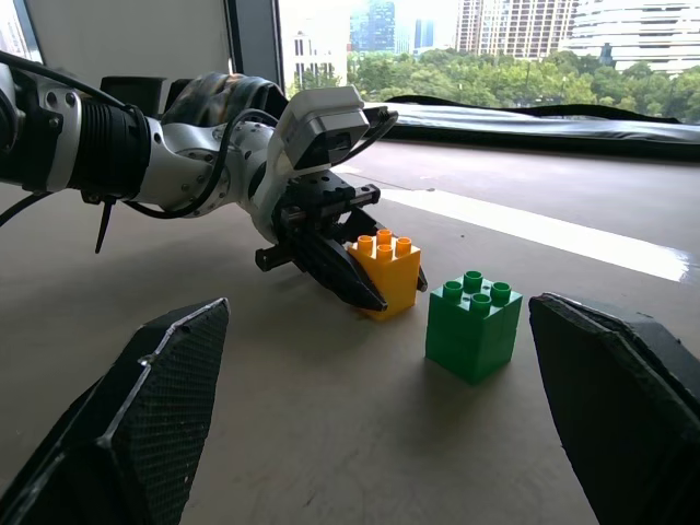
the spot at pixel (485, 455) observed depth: 6.4in
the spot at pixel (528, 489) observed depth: 5.8in
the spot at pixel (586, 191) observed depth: 16.9in
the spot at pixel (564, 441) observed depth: 3.3in
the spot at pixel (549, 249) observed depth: 12.2in
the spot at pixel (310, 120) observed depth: 9.3in
